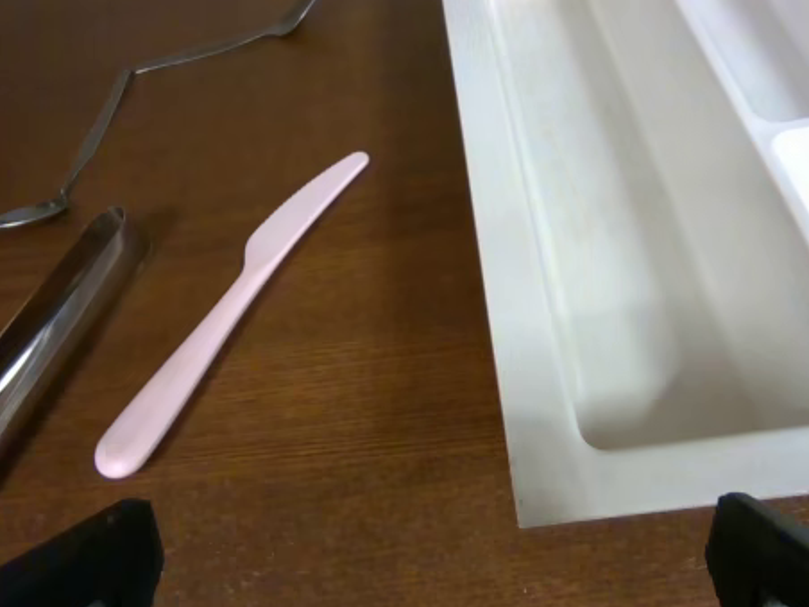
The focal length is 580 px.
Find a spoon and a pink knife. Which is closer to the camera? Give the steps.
Spoon: at (40, 212), depth ≈ 29.6 cm
Pink knife: at (140, 427), depth ≈ 21.8 cm
Depths: 21.8 < 29.6
Closer to the camera: pink knife
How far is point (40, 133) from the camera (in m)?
0.338
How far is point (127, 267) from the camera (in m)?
0.263
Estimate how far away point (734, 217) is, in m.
0.201
